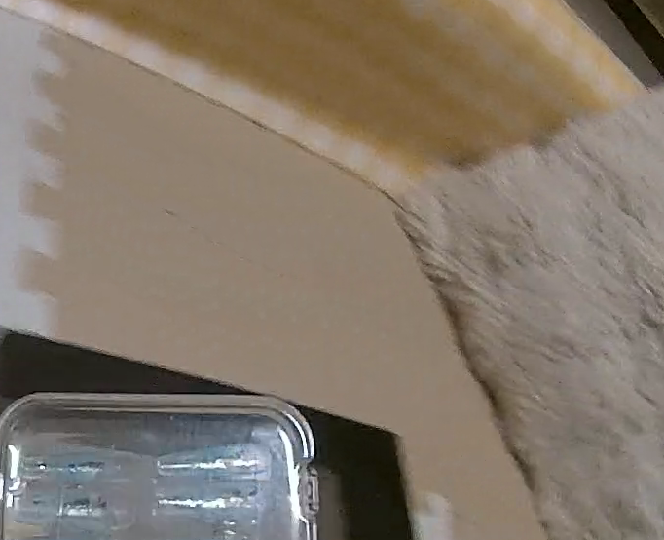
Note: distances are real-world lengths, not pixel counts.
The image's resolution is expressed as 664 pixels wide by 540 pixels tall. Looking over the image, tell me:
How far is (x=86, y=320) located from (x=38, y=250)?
4.3 cm

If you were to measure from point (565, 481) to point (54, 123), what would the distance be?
0.438 meters

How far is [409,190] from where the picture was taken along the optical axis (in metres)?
0.633

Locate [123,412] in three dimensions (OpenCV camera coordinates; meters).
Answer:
(-0.043, 0.029, 0.145)

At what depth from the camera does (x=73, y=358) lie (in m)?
0.237

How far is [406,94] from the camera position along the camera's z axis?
0.548 metres

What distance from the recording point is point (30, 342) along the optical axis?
0.224 metres

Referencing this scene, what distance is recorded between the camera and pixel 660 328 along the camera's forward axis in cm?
49.9

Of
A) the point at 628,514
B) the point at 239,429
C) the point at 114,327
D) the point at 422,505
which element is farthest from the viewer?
the point at 628,514

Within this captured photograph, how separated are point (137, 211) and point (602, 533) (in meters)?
0.418

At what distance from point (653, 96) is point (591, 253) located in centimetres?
16.4

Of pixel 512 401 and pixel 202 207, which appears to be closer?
pixel 202 207

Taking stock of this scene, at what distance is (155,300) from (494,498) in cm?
29.3

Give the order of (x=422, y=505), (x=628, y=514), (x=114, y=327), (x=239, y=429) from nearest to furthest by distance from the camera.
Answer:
(x=239, y=429)
(x=114, y=327)
(x=422, y=505)
(x=628, y=514)

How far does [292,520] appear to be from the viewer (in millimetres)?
143

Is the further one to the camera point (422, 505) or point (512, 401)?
point (512, 401)

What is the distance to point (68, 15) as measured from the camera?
1.467 feet

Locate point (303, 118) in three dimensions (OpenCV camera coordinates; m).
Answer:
(-0.019, -0.119, 0.568)

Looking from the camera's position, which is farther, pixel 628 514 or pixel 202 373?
pixel 628 514

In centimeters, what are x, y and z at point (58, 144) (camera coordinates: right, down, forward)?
(-15.0, -7.4, 38.7)

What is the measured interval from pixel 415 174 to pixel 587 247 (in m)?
0.171

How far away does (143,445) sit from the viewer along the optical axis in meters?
0.142

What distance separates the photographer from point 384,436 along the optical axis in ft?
1.100
